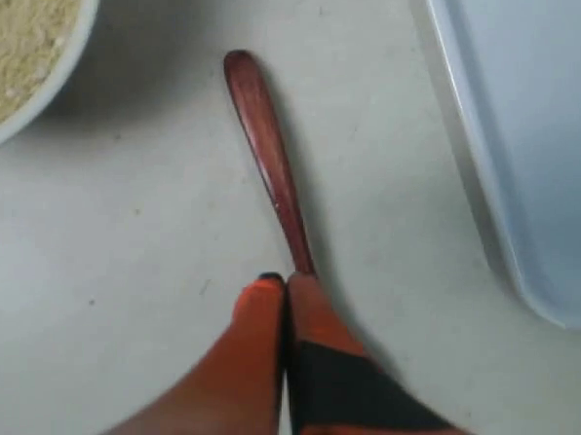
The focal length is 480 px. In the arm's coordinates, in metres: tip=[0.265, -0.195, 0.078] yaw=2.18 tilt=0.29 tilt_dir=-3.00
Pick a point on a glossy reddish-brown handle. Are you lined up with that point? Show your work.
Glossy reddish-brown handle: pixel (247, 84)
Spot straight below the gripper: (261, 237)
Gap right in the image ~ -0.005 m
Gap up in the image ~ 0.062 m
Image right, in the arm's axes = (cos(yaw), sin(yaw)) = (cos(2.18), sin(2.18)) = (-0.572, 0.820)
Image up, in the arm's axes = (-sin(yaw), cos(yaw)) = (-0.820, -0.572)
Move = gap right * image right + gap up * image up = -0.005 * (-0.572, 0.820) + 0.062 * (-0.820, -0.572) = (-0.048, -0.040) m
Goal = tip + move = (0.265, -0.195) + (-0.048, -0.040) = (0.217, -0.235) m
Distance to move = sqrt((-0.048)**2 + (-0.040)**2) = 0.062 m
Lined up (within 0.02 m)? 0.062 >= 0.02, so no
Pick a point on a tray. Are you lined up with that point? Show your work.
Tray: pixel (517, 28)
Spot straight below the gripper: (261, 237)
Gap right in the image ~ 0.105 m
Gap up in the image ~ 0.086 m
Image right, in the arm's axes = (cos(yaw), sin(yaw)) = (cos(2.18), sin(2.18)) = (-0.572, 0.820)
Image up, in the arm's axes = (-sin(yaw), cos(yaw)) = (-0.820, -0.572)
Move = gap right * image right + gap up * image up = 0.105 * (-0.572, 0.820) + 0.086 * (-0.820, -0.572) = (-0.131, 0.037) m
Goal = tip + move = (0.265, -0.195) + (-0.131, 0.037) = (0.134, -0.158) m
Distance to move = sqrt((-0.131)**2 + 0.037**2) = 0.136 m
Lined up (within 0.02 m)? 0.136 >= 0.02, so no
